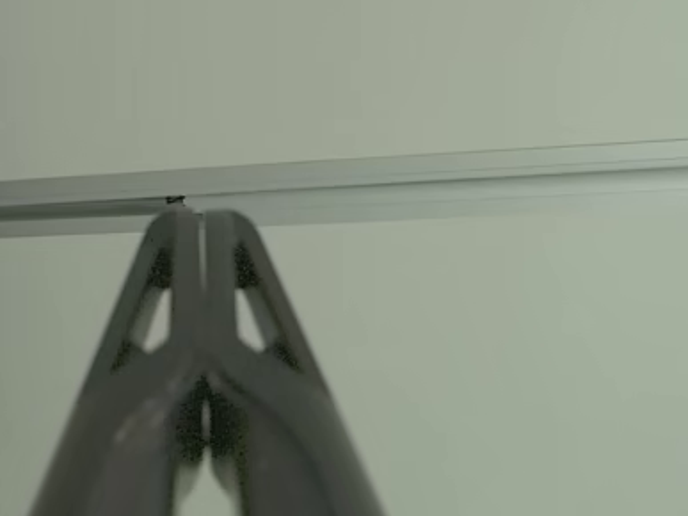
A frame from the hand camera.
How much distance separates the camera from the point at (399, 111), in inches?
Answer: 22.9
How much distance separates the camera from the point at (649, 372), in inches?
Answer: 28.8
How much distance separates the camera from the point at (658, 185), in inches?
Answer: 21.7
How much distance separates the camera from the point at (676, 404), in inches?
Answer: 29.7
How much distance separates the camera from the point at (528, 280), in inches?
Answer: 26.1
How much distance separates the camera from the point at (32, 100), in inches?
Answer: 21.4
